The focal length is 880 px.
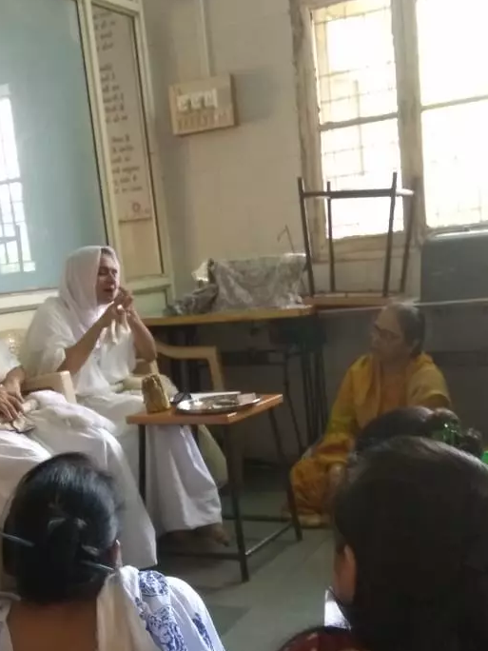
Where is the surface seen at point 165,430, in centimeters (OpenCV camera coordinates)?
(-29, 39, 319)

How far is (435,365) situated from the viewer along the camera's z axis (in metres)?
3.54

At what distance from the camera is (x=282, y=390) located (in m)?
4.70

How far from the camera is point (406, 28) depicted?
4.32 metres

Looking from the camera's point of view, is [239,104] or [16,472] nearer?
[16,472]

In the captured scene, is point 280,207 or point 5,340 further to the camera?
point 280,207

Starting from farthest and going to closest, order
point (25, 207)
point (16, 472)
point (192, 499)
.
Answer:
point (25, 207), point (192, 499), point (16, 472)

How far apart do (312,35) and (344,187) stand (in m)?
0.75

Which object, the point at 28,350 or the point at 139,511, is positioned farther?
the point at 28,350

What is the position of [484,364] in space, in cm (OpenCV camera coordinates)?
(111, 18, 407)

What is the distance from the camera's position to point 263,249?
15.4ft

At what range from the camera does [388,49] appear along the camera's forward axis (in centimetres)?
441

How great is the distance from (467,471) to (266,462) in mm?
3870

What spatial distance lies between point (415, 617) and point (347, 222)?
387 cm

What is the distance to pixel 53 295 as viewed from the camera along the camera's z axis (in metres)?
4.00

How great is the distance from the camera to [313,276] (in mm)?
4576

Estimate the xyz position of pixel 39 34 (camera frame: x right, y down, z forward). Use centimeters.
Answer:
(-95, -134, 420)

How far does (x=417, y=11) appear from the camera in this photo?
4.31 metres

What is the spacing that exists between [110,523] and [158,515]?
1.99 m

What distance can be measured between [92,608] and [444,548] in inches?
22.9

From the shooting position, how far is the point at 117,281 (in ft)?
12.4

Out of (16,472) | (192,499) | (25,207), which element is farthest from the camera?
(25,207)

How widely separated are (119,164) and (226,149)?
0.64 metres
